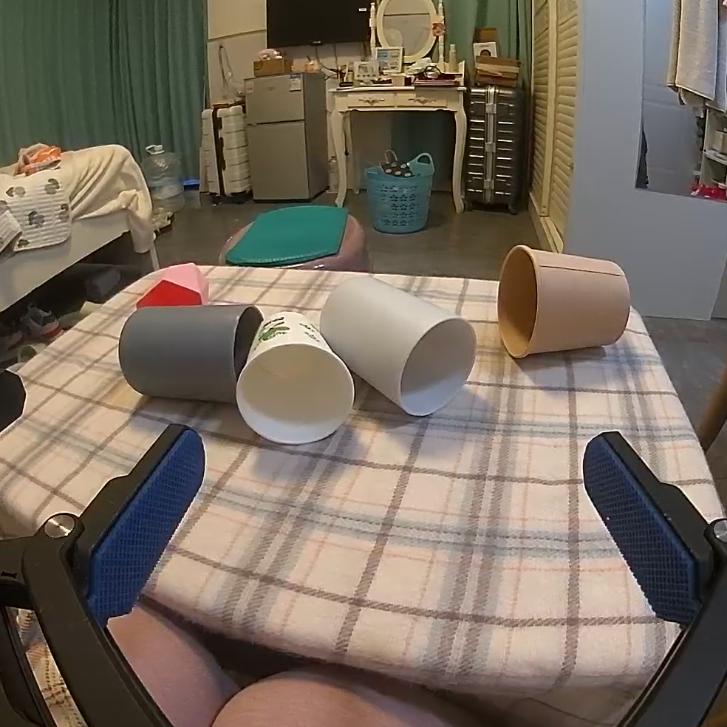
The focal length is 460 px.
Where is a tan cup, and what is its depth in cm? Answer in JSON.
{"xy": [564, 302], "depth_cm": 32.0}
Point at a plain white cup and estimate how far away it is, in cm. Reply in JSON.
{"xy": [400, 345], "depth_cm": 27.8}
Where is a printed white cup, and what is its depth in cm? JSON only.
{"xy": [295, 384], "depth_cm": 26.7}
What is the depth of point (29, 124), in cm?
222.2
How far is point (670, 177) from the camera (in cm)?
125.1
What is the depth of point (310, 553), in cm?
20.6
